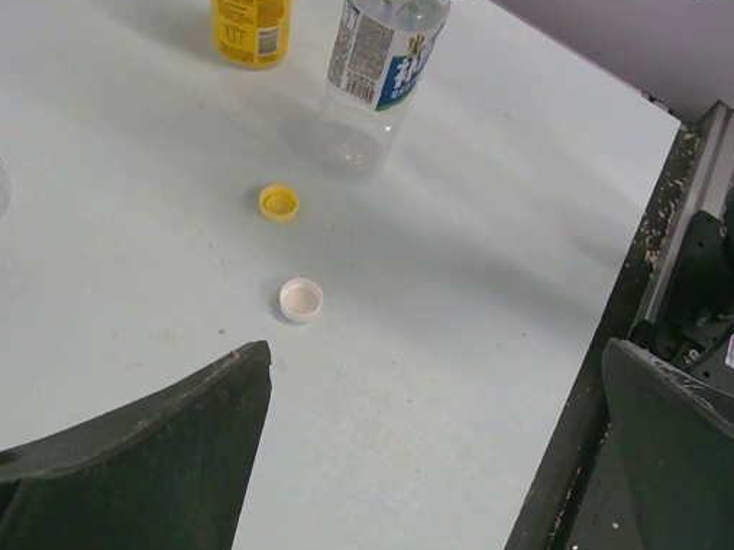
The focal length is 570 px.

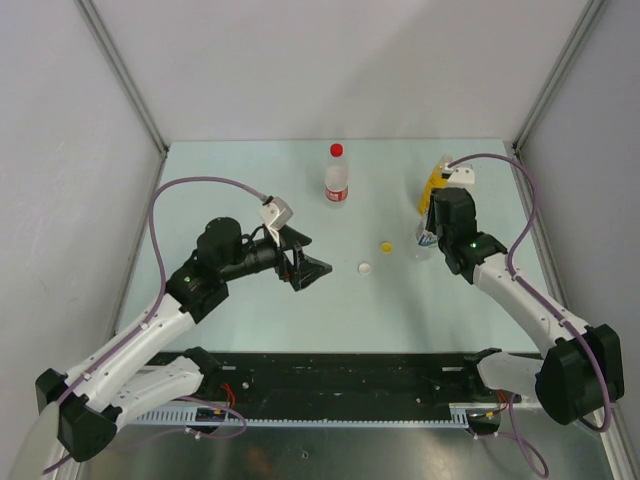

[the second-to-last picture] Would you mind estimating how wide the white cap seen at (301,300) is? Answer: 0.033 meters
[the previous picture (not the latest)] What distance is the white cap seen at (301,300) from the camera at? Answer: 0.426 meters
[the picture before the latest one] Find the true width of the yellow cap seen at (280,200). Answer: 0.032 meters
